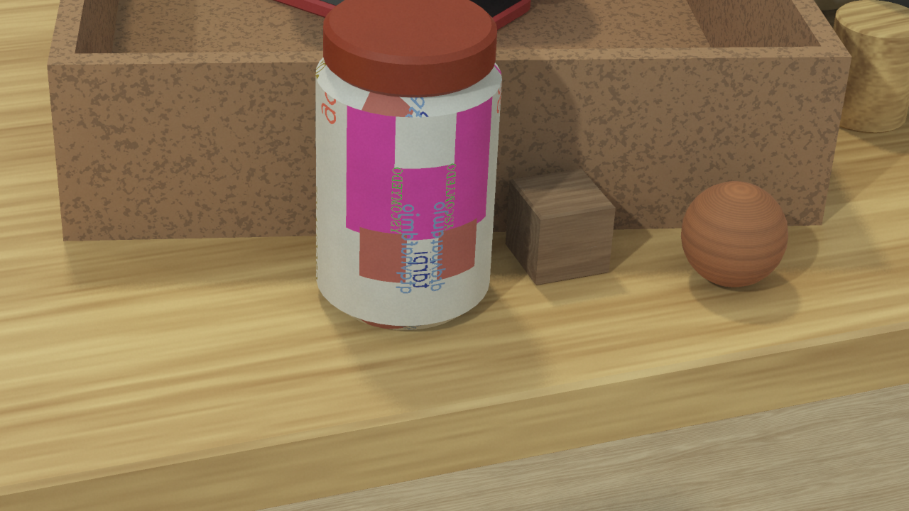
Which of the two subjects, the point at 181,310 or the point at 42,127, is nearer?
the point at 181,310

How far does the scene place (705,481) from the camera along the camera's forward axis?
1.974 meters

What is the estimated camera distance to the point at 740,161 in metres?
0.686

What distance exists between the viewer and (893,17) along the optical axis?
0.764 m

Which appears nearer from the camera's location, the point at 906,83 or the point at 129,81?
the point at 129,81

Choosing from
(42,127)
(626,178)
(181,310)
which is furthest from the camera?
(42,127)

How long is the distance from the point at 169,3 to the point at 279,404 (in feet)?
1.064

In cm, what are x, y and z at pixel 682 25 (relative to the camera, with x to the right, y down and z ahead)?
(11.1, -11.3, 85.6)

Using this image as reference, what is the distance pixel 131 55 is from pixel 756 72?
234 mm

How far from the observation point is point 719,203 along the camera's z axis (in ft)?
2.113

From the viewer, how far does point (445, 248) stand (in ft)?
2.001

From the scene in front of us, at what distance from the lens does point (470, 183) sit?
602 millimetres

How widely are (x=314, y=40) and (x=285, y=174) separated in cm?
17.3

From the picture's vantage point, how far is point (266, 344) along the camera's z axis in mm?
620

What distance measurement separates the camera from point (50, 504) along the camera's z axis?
55.7cm

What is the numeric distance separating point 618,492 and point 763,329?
52.49 inches

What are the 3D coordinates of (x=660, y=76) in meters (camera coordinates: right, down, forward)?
(0.078, -0.068, 0.662)
